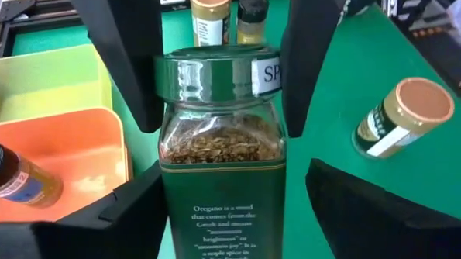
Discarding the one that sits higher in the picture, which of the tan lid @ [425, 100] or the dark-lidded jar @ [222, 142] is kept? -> The dark-lidded jar
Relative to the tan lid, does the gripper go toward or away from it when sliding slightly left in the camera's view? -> Away from
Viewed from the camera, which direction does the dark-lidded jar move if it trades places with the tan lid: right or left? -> Right
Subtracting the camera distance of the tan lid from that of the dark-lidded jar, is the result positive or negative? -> Negative
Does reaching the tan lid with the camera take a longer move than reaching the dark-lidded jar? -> Yes
